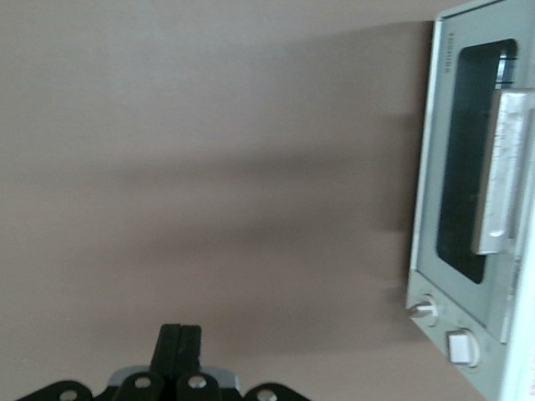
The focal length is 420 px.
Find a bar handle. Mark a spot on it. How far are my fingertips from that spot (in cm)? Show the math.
Where the fingertips would meet: at (186, 341), depth ≈ 15.5 cm
Bar handle: at (501, 170), depth ≈ 33.3 cm
Forward = object depth − fingertip depth = 33.3 − 15.5 = 17.8 cm
Right of the fingertips ≈ 23.9 cm
Down from the fingertips ≈ -7.4 cm
Distance = √(forward² + right² + down²) = √(17.8² + 23.9² + (-7.4)²) = 30.7 cm
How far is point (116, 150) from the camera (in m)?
0.510
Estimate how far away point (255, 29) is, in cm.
48.3
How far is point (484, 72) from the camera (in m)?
0.384
